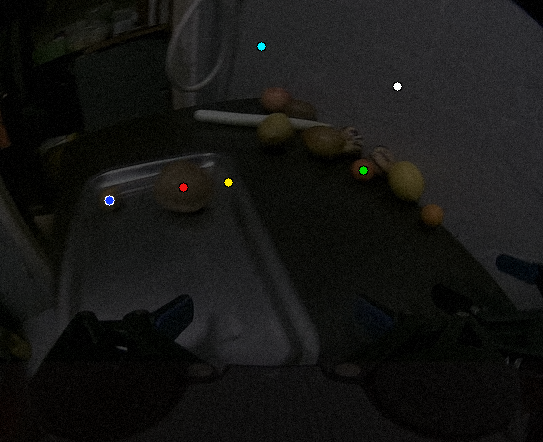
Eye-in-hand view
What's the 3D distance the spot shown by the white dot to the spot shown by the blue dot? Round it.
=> 42 cm
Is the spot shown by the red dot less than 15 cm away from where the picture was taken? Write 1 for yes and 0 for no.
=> 0
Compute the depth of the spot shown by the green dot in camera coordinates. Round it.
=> 34 cm
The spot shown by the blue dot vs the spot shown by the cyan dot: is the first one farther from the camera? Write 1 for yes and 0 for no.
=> 0
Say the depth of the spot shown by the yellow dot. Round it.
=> 29 cm
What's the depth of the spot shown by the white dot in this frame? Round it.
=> 30 cm
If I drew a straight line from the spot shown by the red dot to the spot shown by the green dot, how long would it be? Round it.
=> 24 cm
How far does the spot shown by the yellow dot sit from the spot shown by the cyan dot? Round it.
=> 45 cm
